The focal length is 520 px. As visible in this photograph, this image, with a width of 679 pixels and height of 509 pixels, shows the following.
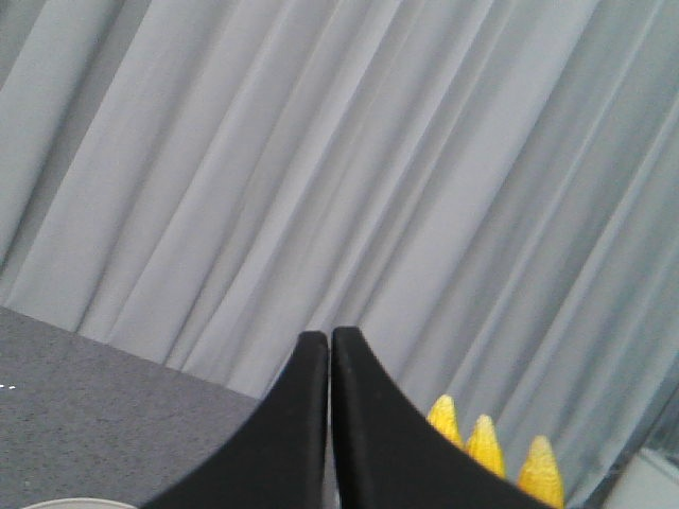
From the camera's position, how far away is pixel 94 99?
2.320 feet

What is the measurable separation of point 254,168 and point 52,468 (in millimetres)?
446

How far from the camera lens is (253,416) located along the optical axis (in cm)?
8.2

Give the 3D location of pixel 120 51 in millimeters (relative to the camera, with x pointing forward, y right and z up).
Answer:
(701, -272, 242)

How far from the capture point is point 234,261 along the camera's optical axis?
2.580 feet

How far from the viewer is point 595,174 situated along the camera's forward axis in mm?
876

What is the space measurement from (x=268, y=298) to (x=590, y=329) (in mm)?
576

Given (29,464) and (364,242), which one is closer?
(29,464)

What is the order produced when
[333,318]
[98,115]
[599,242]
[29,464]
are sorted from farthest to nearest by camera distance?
[599,242] → [333,318] → [98,115] → [29,464]

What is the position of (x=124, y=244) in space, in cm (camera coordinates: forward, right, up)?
(75.8, -28.8, -1.5)

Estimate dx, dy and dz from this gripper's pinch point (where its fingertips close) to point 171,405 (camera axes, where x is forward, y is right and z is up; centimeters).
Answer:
(57.2, -20.2, -19.4)

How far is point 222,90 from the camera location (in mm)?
726

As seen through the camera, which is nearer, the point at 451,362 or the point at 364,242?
the point at 364,242

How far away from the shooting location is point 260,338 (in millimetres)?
821

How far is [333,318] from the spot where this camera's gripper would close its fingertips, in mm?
703

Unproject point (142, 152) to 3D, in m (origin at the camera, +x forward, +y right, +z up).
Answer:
(0.727, -0.252, 0.113)

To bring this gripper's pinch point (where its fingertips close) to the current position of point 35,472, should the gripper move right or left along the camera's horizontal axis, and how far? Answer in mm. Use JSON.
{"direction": "left", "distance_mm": 259}

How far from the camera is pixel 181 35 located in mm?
707

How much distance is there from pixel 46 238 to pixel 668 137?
965mm

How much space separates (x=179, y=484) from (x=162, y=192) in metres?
0.723

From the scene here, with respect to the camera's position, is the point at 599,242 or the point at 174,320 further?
the point at 599,242

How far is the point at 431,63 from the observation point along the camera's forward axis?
30.69 inches

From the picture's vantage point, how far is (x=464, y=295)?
2.884 ft

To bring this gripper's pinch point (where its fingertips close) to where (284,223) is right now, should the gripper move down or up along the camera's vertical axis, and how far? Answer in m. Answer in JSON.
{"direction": "up", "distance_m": 0.046}

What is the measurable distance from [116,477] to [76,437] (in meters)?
0.067

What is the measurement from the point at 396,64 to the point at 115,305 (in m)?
0.538

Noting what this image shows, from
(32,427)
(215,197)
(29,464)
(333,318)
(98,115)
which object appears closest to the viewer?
(29,464)
